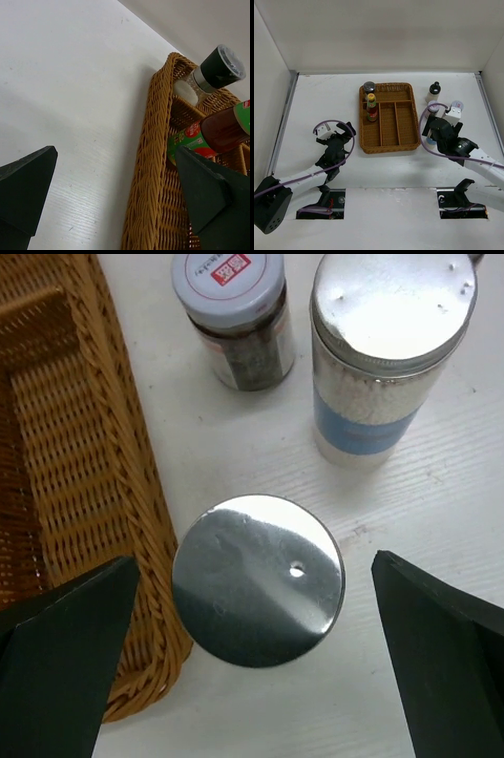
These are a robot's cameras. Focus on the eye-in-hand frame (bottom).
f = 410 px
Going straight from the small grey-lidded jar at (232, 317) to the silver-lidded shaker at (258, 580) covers 150 mm.
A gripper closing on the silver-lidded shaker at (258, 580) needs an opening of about 55 mm.
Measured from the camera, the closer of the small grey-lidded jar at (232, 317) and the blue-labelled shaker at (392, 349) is the blue-labelled shaker.
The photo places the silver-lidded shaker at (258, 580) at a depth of 131 mm.
